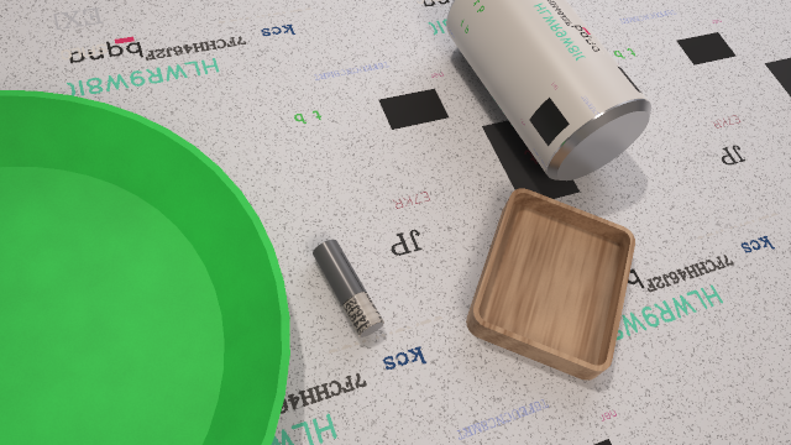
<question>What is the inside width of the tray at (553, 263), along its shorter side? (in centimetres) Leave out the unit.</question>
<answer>7</answer>
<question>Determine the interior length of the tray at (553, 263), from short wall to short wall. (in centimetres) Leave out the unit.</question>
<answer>8</answer>
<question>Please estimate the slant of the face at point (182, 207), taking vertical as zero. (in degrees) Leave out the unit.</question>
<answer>49</answer>
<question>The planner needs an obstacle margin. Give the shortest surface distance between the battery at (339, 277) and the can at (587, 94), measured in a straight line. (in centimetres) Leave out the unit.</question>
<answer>12</answer>
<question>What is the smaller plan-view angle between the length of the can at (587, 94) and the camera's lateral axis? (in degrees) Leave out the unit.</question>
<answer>63</answer>
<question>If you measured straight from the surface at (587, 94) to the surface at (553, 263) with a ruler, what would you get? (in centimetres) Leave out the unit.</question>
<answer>9</answer>
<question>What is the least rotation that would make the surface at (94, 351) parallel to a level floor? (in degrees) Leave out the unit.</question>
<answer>0</answer>
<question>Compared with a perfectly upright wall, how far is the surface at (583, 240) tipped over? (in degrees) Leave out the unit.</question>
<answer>90</answer>
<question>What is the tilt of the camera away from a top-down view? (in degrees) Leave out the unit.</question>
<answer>31</answer>
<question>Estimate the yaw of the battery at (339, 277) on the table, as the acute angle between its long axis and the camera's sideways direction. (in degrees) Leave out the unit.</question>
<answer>60</answer>
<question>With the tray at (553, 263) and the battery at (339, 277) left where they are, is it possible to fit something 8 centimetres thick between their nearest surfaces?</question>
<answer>No</answer>
